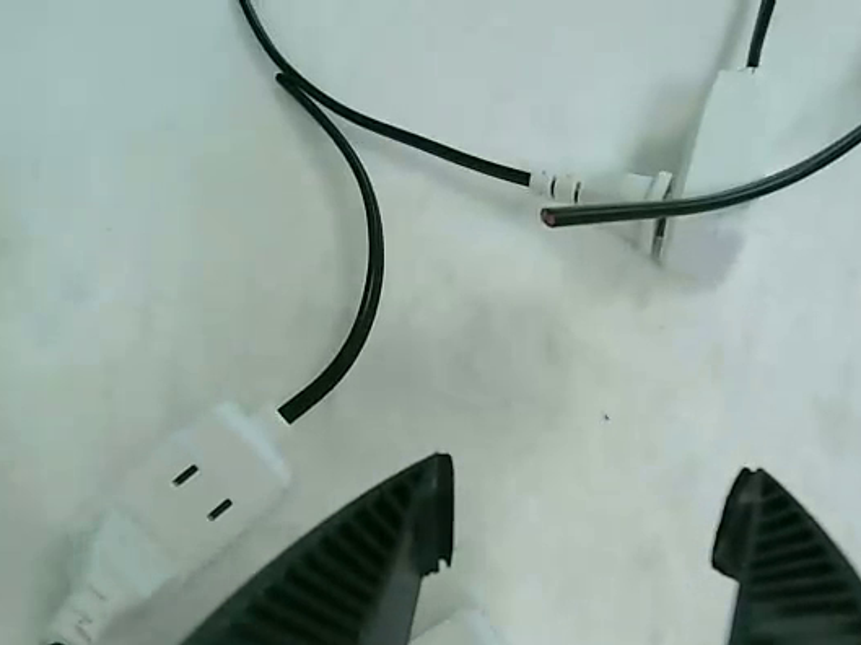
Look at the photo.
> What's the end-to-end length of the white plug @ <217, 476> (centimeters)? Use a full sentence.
In the real world, the longest dimension of the white plug @ <217, 476> is about 6.6 centimeters.
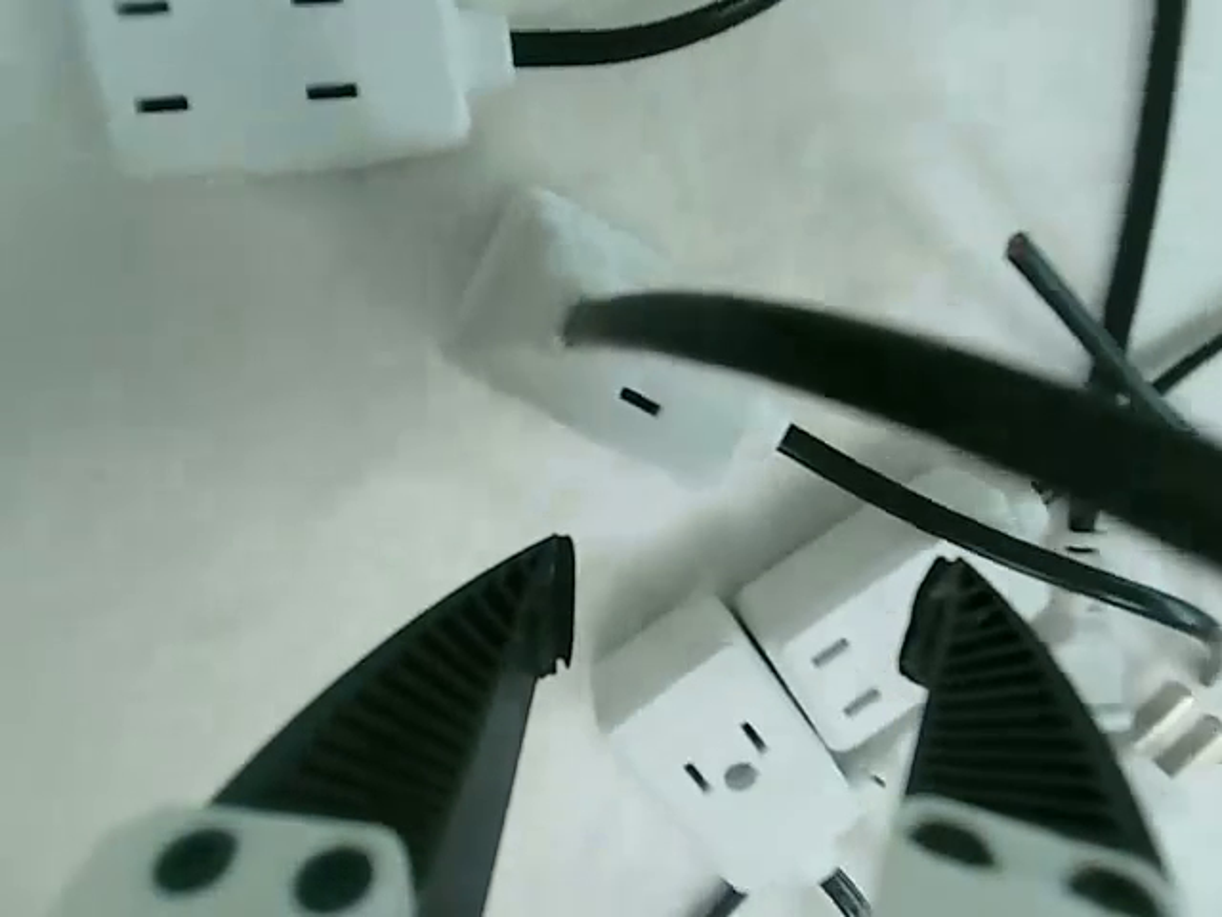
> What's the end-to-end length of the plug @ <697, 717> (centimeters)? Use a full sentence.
In the real world, the longest dimension of the plug @ <697, 717> is about 5.4 centimeters.
